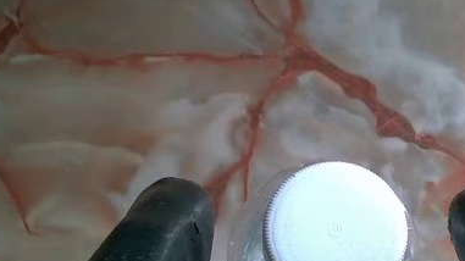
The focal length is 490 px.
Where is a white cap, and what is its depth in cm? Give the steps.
Pixel: (336, 221)
Endpoints: (264, 232), (408, 232)
Apparent size = 408 − 264 = 144 px
Physical size ≈ 2.9 cm
Depth = focal length × physical size ÷ apparent size = 490 × 2.9 ÷ 144 = 9.9 cm
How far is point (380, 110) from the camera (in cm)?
24.4
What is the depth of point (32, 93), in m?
0.245
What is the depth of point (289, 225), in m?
0.097
